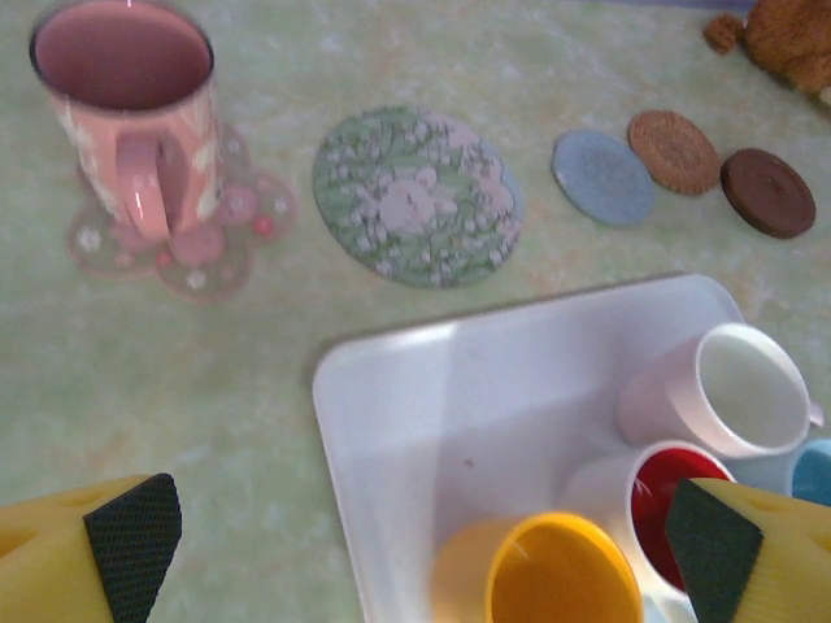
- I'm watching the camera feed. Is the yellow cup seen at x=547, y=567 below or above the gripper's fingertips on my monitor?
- In the camera image, the yellow cup seen at x=547, y=567 is below the gripper's fingertips.
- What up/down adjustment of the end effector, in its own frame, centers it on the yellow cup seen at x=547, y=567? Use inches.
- In gripper coordinates, the vertical correction needed to align with the yellow cup seen at x=547, y=567 is 8.3 in down.
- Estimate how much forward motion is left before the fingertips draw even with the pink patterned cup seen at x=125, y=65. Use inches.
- 10.6 in in the pointing direction.
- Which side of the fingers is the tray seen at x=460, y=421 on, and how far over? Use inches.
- It's 1.0 in to the right.
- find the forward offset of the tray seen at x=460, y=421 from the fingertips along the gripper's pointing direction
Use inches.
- About 8.1 in, forward only.
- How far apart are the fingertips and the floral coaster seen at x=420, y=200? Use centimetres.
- Something like 35.1 cm.
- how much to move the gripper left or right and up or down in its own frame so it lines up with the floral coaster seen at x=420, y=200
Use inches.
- In gripper coordinates, pointing the fingers straight at the floral coaster seen at x=420, y=200 calls for a shift of 0.2 in to the left and 2.1 in down.
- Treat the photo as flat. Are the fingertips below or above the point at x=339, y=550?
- The fingertips appear above the point at x=339, y=550 in the photo.
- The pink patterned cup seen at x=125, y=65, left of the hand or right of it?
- That's left.
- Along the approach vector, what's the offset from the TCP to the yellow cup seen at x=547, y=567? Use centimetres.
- Around 12.3 cm to go.
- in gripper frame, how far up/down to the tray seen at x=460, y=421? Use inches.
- For the arm to point straight at the tray seen at x=460, y=421, its up/down shift in the tool frame is 6.6 in down.
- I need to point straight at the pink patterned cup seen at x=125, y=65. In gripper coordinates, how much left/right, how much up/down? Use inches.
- Move the gripper 7.2 in to the left and 2.1 in up.
